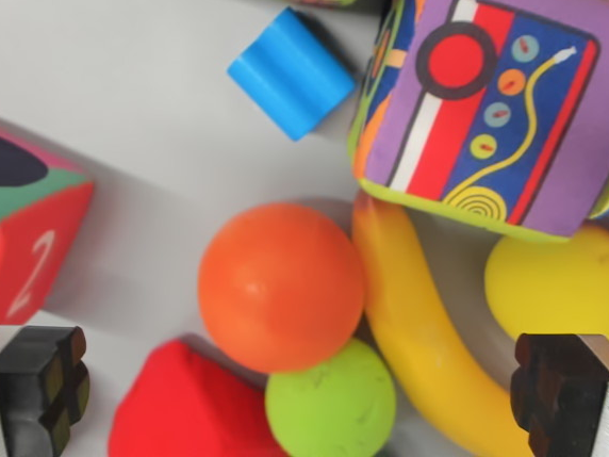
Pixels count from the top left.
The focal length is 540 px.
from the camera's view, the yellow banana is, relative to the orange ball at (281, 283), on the right.
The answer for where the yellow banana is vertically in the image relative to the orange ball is down.
